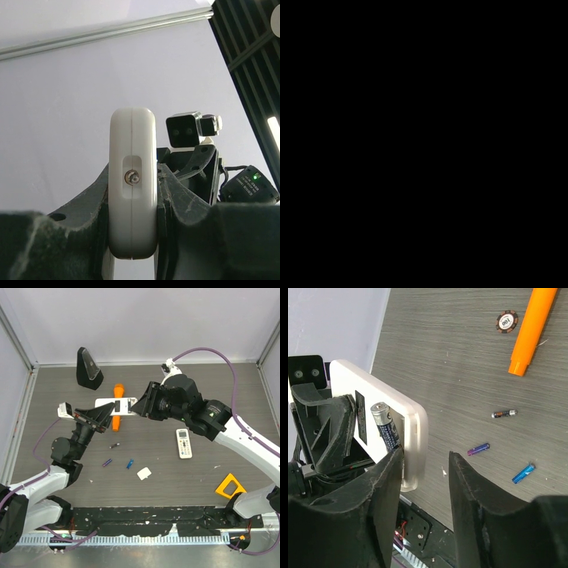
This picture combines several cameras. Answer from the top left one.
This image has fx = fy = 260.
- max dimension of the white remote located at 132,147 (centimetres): 5.3
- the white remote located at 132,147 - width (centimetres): 1.7
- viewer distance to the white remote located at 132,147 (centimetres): 9.2
